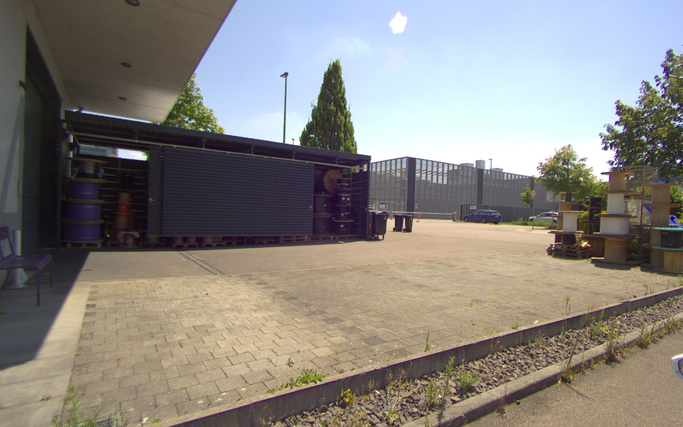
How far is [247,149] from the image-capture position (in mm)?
14613

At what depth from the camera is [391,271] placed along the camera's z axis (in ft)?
24.9

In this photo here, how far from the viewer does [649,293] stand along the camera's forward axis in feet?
20.1

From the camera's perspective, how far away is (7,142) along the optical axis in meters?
5.33

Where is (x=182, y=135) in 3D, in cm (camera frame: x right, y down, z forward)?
(-550, -258, 1238)

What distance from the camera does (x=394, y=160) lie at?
5609 cm

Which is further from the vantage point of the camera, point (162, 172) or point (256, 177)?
point (256, 177)

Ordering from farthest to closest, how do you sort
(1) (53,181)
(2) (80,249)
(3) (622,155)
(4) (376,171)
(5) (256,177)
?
(4) (376,171), (3) (622,155), (5) (256,177), (1) (53,181), (2) (80,249)

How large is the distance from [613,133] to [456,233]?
1136 centimetres

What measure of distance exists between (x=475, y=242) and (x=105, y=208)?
14411 mm

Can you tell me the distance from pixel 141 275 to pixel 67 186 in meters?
6.36

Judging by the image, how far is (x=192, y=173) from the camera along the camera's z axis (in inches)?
462

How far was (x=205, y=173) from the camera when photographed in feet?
39.0

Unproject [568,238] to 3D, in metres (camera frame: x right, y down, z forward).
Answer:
(7.58, 0.80, 11.88)

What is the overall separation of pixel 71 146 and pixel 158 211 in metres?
4.93

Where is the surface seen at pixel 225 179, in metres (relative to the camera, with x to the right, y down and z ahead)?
(-3.99, -1.11, 12.26)

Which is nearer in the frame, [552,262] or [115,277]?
[115,277]

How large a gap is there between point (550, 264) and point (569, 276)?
180 centimetres

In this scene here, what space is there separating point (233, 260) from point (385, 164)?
50.9 meters

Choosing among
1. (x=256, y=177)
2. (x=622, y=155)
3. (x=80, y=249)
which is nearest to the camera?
(x=80, y=249)

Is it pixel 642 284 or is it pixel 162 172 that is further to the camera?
pixel 162 172

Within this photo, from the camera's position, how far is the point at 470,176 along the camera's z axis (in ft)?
206

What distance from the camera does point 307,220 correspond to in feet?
45.9
